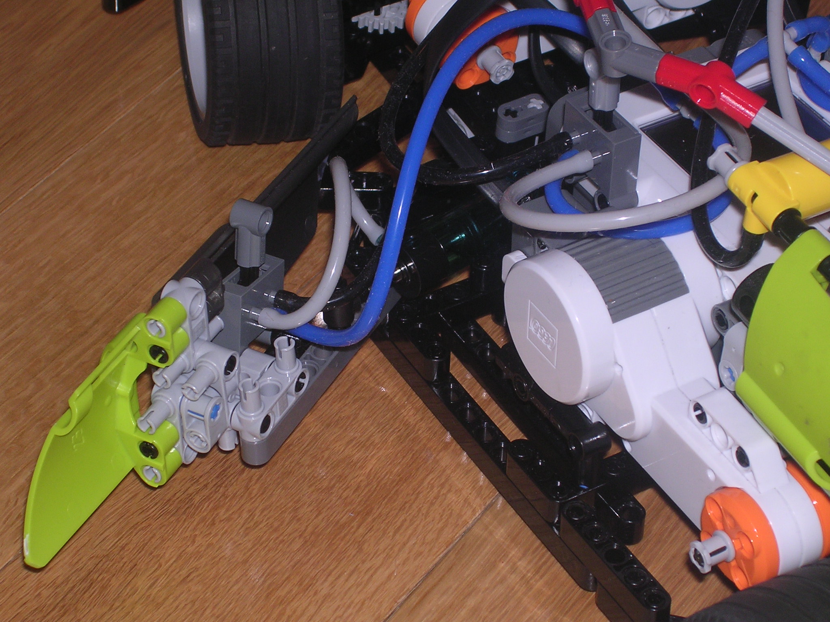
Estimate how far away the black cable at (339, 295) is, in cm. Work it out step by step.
Edges: (273, 305), (379, 257)
True span ≈ 2.9 cm
Span in pixels = sqrt((379 - 273)^2 + (305 - 257)^2) = 116 px
Focal length ≈ 2750 px
Depth = focal length * true span / span in pixels = 2750 * 2.9 / 116 = 68.8 cm
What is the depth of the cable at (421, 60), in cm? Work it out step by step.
Edges: (389, 161), (578, 18)
True span ≈ 6.0 cm
Span in pixels = sqrt((578 - 389)^2 + (161 - 18)^2) = 237 px
Depth = focal length * true span / span in pixels = 2750 * 6.0 / 237 = 69.6 cm
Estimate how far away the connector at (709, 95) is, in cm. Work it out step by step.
Edges: (662, 57), (758, 111)
True span ≈ 2.5 cm
Span in pixels = sqrt((758 - 662)^2 + (111 - 57)^2) = 110 px
Depth = focal length * true span / span in pixels = 2750 * 2.5 / 110 = 62.5 cm
